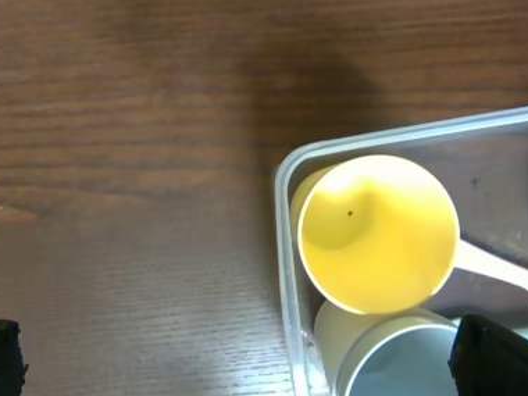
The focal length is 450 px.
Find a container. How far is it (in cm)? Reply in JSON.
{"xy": [495, 153], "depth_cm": 30.1}
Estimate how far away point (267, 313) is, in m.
0.303
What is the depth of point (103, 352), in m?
0.300
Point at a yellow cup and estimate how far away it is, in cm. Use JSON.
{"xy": [374, 221], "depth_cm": 27.2}
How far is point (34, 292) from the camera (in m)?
0.295
